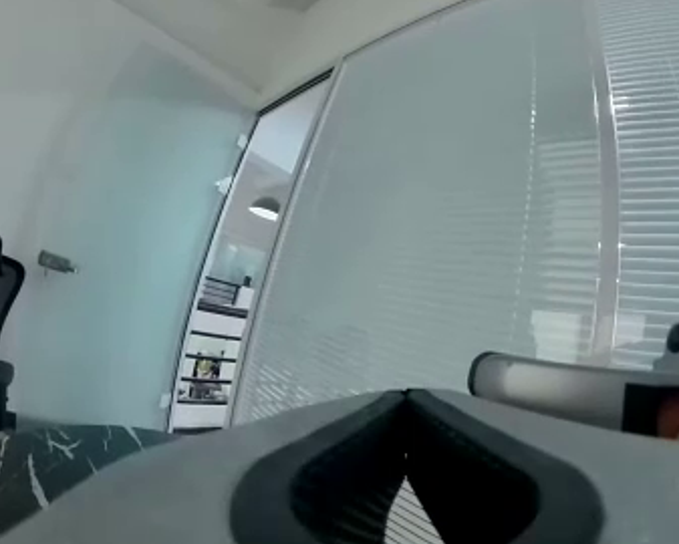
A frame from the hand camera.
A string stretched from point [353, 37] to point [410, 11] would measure 379 mm.
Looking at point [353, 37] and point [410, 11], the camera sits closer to point [410, 11].
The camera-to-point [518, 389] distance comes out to 106 mm.
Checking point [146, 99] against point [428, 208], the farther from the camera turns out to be point [146, 99].
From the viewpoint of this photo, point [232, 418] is 1182 mm away.
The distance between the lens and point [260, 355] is 1140 mm.
